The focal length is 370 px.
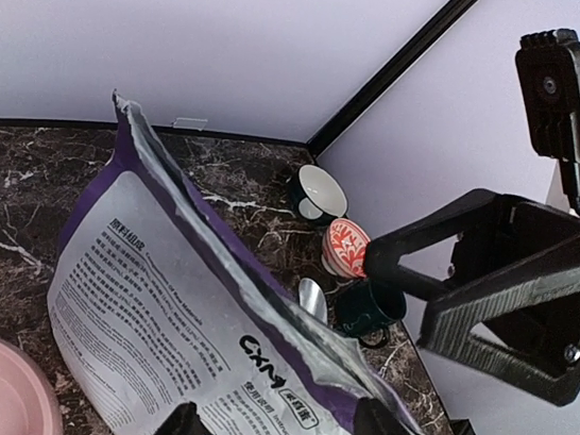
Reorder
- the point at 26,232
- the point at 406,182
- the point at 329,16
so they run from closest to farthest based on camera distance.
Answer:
the point at 26,232 → the point at 329,16 → the point at 406,182

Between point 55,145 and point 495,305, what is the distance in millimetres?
516

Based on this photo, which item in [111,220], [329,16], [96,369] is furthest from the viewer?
[329,16]

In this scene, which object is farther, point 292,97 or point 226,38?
point 292,97

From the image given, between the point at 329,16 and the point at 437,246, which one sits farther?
the point at 437,246

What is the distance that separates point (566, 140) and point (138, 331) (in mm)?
223

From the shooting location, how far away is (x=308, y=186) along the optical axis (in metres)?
0.617

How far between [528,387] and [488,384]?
66.2 centimetres

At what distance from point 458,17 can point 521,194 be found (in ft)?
1.232

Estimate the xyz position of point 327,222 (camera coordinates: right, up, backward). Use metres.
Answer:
(0.065, -0.009, -0.631)

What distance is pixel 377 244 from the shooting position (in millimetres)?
154

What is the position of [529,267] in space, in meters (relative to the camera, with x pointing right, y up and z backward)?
(0.077, -0.016, -0.100)

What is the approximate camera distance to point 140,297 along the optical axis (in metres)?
0.173

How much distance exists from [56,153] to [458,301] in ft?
1.620

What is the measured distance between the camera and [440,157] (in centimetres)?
69.0

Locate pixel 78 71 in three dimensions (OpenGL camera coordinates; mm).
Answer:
(-290, 204, -418)

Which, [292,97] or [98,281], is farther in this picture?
[292,97]

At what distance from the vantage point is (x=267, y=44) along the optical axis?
549mm

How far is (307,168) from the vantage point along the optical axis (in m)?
0.651

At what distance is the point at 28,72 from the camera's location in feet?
1.212

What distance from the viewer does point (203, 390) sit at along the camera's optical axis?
17.0 centimetres

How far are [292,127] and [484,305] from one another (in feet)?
2.397

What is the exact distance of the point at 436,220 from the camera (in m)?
0.156
